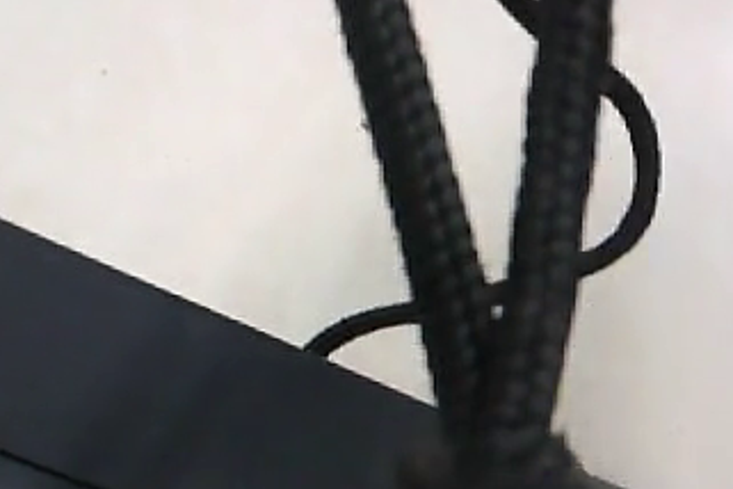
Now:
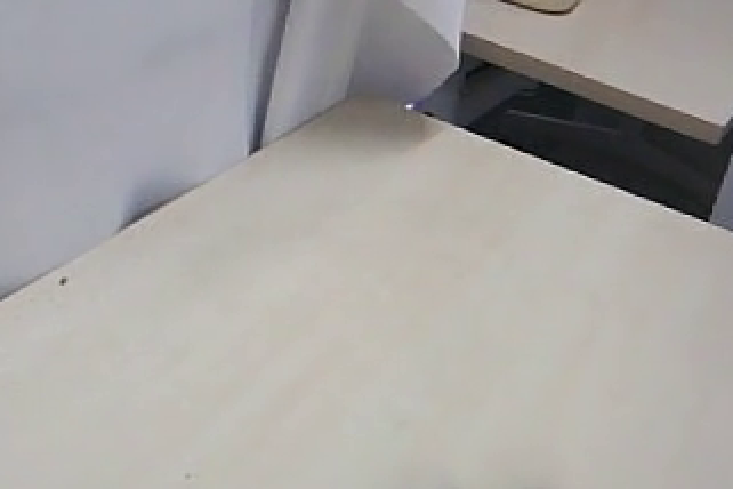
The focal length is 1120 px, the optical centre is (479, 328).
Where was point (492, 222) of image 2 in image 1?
out of view
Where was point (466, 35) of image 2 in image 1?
out of view
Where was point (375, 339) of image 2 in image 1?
out of view
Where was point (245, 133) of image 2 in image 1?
out of view
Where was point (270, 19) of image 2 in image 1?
out of view
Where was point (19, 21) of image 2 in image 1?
out of view
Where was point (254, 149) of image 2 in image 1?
out of view
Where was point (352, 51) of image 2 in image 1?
out of view
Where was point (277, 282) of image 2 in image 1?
out of view
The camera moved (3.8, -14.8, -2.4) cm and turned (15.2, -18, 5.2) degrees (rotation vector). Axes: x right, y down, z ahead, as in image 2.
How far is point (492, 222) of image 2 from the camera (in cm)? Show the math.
In image 1: out of view, so can't triangulate
Depth by eye ≈ 88.2 cm
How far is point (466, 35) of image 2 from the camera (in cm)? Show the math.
In image 1: out of view, so can't triangulate
Depth by eye ≈ 126.1 cm
